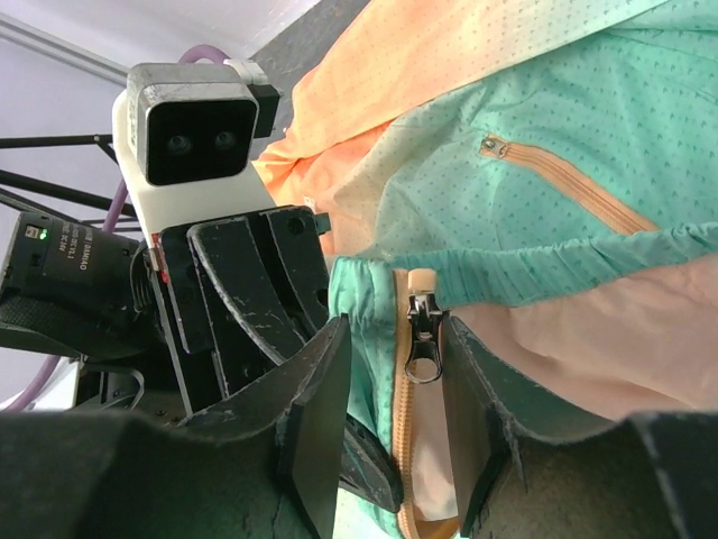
quick check: the orange zip @ <559, 173> left or right of the tool tip
Tell me briefly.
Easy: right.
Fingertips to the metal zipper slider @ <424, 314>: how far? A rough figure will do. Answer in a sentence.
It measures 1 cm.
How deep is the orange zip @ <559, 173> relative to the fingertips, in the gripper's pointing direction? A rough figure will do. Tell me briefly.
Something like 10 cm.
